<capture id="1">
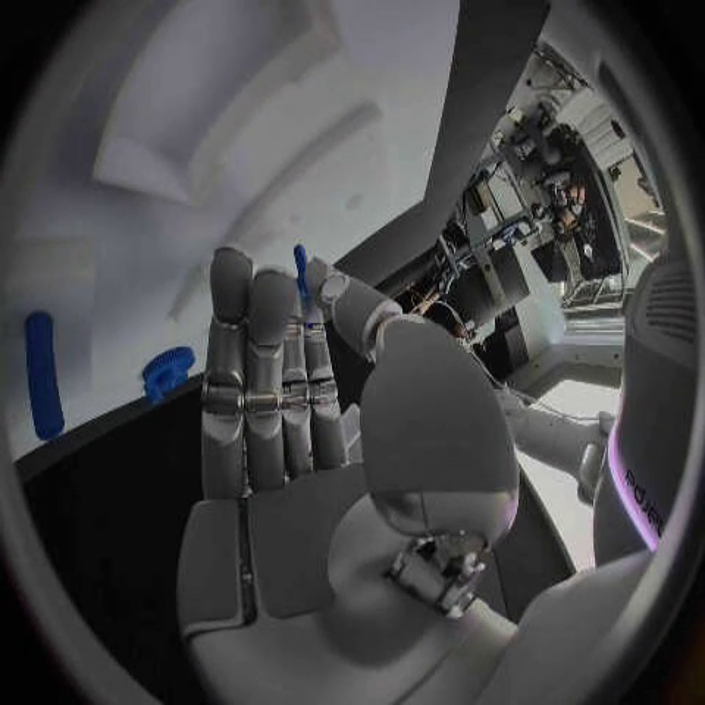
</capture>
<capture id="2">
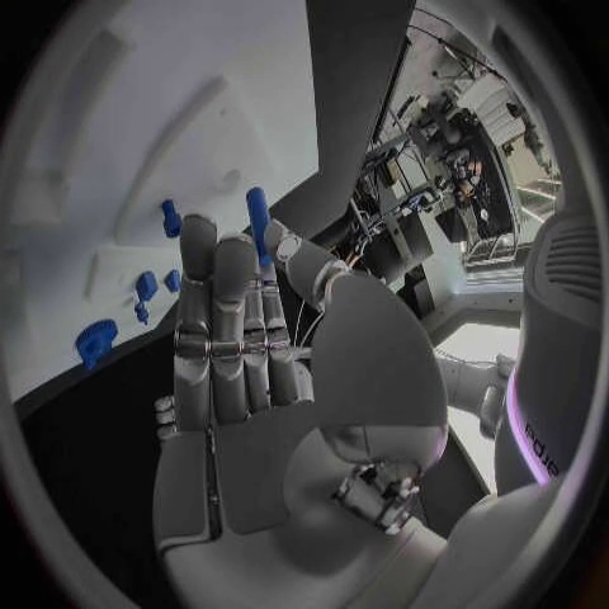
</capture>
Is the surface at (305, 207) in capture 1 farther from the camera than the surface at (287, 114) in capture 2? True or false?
True.
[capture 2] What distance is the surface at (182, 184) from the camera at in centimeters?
Around 8.7 centimetres.
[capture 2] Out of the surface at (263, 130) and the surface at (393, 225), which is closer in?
The surface at (263, 130).
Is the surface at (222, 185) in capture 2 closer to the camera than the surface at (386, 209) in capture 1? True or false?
True.
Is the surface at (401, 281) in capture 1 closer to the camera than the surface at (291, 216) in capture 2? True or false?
False.
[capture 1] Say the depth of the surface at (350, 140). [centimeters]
Around 8.3 centimetres.
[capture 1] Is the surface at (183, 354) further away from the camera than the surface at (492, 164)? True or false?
False.
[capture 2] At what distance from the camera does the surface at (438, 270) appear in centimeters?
Around 266.0 centimetres.
